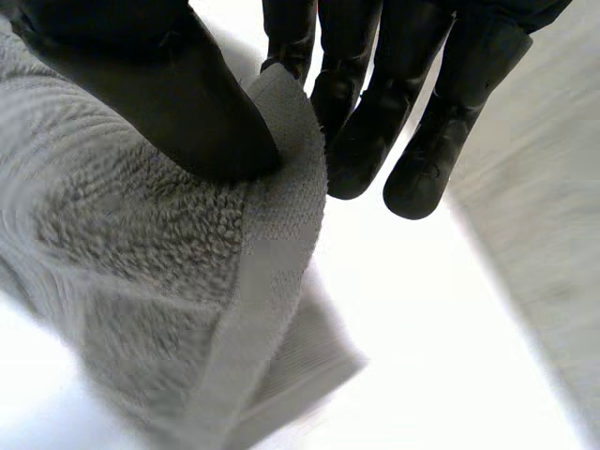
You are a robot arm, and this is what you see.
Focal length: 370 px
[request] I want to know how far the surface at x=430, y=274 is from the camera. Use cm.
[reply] The camera is 42.0 cm from the surface at x=430, y=274.
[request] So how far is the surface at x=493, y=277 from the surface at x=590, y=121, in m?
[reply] Best guess: 0.244 m.
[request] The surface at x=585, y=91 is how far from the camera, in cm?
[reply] Maybe 49.2 cm.
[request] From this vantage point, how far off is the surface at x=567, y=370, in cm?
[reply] Estimated at 48.4 cm.
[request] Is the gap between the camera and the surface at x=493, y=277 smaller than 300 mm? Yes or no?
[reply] no
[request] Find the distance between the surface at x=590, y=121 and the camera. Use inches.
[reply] Roughly 19.2 in from the viewpoint.
